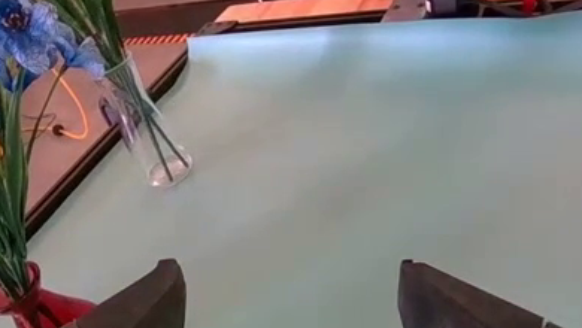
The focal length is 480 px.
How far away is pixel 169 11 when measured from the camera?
350.0 cm

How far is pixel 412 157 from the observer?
0.448 m

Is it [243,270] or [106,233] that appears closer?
[243,270]

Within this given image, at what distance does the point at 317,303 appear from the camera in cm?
35.5

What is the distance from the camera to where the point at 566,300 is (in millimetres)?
312

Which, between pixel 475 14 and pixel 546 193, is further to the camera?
pixel 475 14

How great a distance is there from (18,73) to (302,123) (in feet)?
1.151

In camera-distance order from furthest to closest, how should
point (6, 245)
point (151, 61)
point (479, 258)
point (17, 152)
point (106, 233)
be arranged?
1. point (151, 61)
2. point (106, 233)
3. point (479, 258)
4. point (6, 245)
5. point (17, 152)

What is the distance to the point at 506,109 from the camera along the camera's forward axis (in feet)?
1.525

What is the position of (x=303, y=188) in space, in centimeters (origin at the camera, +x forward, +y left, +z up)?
(45.4, -1.1, -2.4)

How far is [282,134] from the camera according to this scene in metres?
0.527

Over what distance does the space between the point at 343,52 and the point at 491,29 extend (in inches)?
6.64

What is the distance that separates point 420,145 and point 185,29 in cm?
294.0

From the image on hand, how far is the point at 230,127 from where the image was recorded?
56.4 centimetres

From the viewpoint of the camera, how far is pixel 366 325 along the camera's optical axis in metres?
0.332

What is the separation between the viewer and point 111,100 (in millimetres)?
465

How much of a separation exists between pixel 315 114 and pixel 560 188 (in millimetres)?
249

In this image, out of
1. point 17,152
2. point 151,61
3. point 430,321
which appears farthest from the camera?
point 151,61

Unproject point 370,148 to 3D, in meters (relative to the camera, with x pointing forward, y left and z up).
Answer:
(0.472, -0.075, 0.014)

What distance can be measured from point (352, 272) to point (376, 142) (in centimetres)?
15.4

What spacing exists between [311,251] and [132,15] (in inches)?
144.92

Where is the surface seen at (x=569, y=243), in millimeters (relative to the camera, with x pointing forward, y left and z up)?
(342, -190, -55)

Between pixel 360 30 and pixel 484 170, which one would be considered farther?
pixel 360 30
